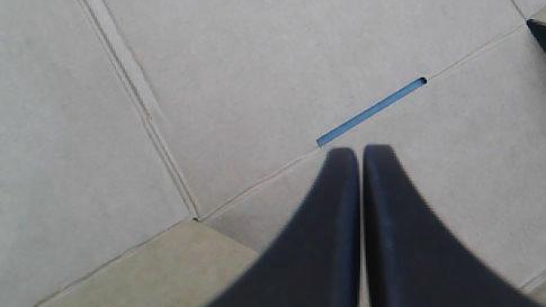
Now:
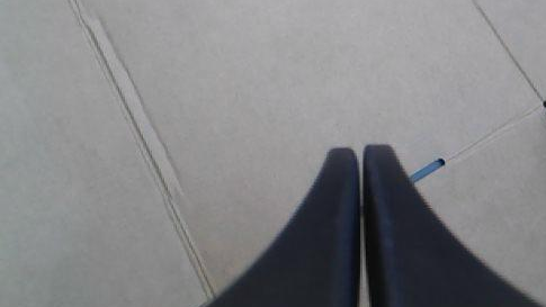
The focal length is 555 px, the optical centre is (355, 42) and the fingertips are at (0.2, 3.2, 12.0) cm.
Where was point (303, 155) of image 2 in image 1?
[283, 75]
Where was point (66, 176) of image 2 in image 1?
[39, 94]
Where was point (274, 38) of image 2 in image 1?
out of view
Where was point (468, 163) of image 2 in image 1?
[450, 81]
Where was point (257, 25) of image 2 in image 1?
out of view
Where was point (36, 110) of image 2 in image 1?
[4, 29]
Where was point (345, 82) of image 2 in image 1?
[325, 3]
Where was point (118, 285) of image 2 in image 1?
[98, 199]
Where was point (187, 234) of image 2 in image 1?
[167, 152]
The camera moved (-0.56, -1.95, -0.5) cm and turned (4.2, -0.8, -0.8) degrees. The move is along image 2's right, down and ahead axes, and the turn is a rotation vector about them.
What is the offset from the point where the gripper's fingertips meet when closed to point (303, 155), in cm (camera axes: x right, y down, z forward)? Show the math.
Match in image 1: (283, 75)
Lens distortion: small
With the camera's turn undone = (283, 75) rotated by (-4.2, 0.8, 0.8) degrees = (290, 115)
Disparity in y = 115 − 155 = -40 px
Pixels from centre = 115 − 42 = 73 px
Depth = (focal length × move down − pixels from centre × move ahead) / disparity = (555 × (-1.95) − 73 × (-0.5)) / (-40) = (-1082.25 − (-36.5)) / (-40) = -1045.75 / (-40) = 26.1 cm
Right of the camera = (x − centre x) × depth / focal length = (303 − 355) × 26.1 / 555 = -2.4 cm
Down from the camera = (y − centre y) × depth / focal length = (155 − 42) × 26.1 / 555 = 5.3 cm
Offset = (right, down, depth) − fingertips = (-2.4, 5.3, 26.1) − (0.2, 3.2, 12.0) = (-2.6, 2.1, 14.1) cm
Between the fingers? no
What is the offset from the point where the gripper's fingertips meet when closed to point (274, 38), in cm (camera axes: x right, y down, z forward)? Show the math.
Match in image 1: out of view, so can't triangulate
Depth by eye ≈ 28.1 cm
Right of the camera = (x − centre x) × depth / focal length = (274 − 355) × 28.1 / 555 = -4.1 cm
Down from the camera = (y − centre y) × depth / focal length = (38 − 42) × 28.1 / 555 = -0.2 cm
Offset = (right, down, depth) − fingertips = (-4.1, -0.2, 28.1) − (0.2, 3.2, 12.0) = (-4.3, -3.4, 16.1) cm
Between the fingers? no
